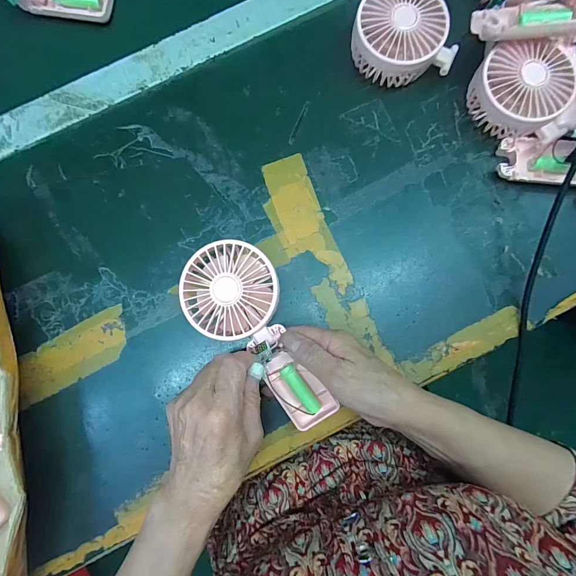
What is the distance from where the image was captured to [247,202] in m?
0.342

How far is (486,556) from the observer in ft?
0.629

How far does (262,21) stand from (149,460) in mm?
464

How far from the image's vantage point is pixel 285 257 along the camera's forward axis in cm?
33.6

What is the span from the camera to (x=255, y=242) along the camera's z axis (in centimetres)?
33.7

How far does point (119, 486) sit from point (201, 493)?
0.131 m

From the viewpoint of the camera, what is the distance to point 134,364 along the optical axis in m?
0.316

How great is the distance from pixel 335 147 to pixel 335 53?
0.104 m

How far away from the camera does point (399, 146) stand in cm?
35.8

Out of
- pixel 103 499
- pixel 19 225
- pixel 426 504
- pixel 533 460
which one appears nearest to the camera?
pixel 426 504

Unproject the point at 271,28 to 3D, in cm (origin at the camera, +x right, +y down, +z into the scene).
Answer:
(-1.9, -27.6, 36.3)

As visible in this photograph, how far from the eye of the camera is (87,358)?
0.313 meters

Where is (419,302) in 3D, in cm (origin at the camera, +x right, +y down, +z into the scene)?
(13.1, 1.5, 33.5)

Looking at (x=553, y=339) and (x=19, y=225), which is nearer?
(x=19, y=225)

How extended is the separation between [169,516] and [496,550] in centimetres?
21.0

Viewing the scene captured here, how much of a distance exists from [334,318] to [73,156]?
316 mm

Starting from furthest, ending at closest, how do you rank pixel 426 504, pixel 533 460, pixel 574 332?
pixel 574 332
pixel 533 460
pixel 426 504

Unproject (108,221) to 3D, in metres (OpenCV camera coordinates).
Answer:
(-0.184, -0.068, 0.332)

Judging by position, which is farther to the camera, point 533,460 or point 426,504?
point 533,460

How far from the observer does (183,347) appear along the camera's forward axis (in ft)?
1.043

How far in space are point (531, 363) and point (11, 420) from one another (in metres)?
1.626

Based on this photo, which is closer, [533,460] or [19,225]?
[533,460]

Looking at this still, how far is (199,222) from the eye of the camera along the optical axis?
1.105ft
